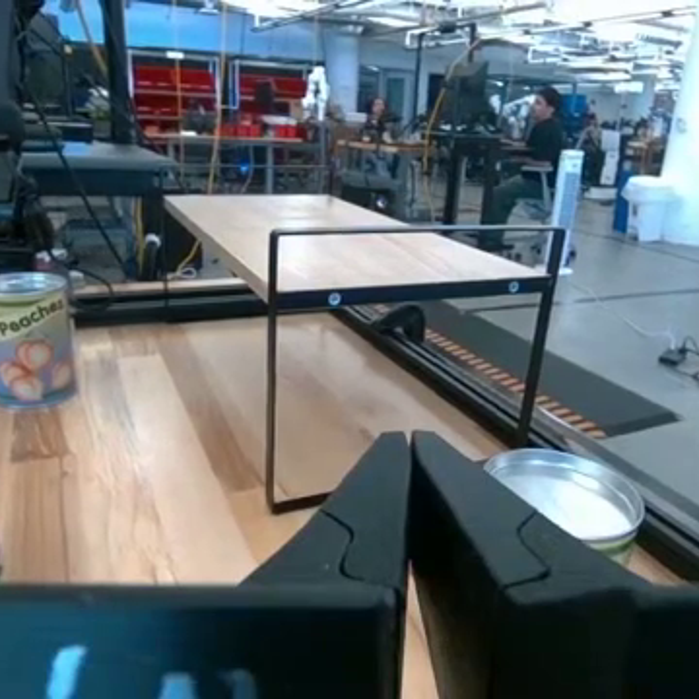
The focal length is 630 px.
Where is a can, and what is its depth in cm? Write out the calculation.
Position in the image: (24, 303)
Edges: (20, 272), (33, 406)
Span in the image = sqrt((33 - 20)^2 + (406 - 272)^2) = 135 px
Physical span ≈ 10.8 cm
Depth = focal length * physical span / span in the image = 630 * 10.8 / 135 = 50.4 cm
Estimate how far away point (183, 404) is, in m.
0.534
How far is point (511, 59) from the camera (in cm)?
433.0
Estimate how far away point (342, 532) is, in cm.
6.9
